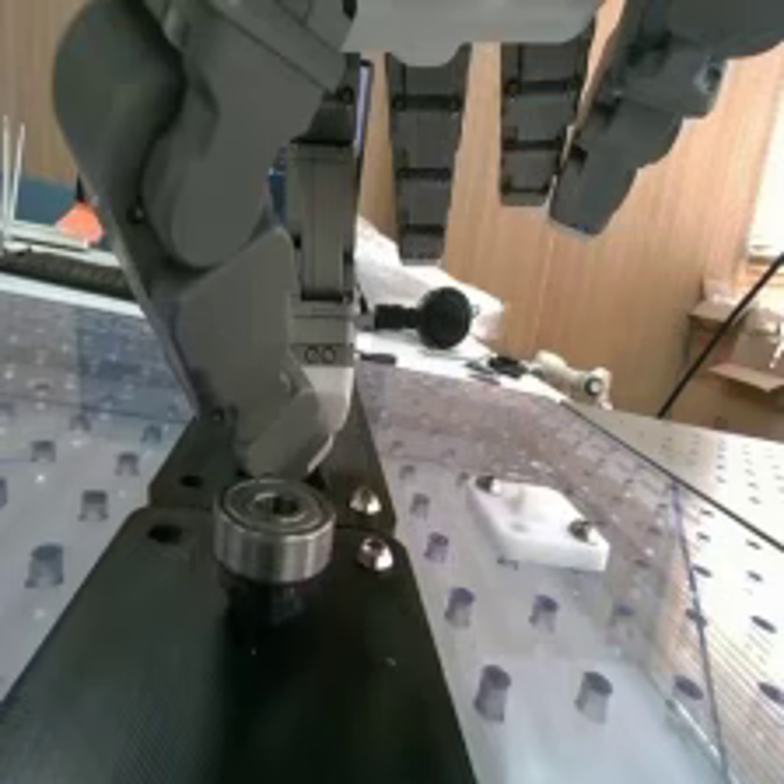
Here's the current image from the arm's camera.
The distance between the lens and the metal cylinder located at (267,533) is 3.4 inches.
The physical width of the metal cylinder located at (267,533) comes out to 0.8 inches.
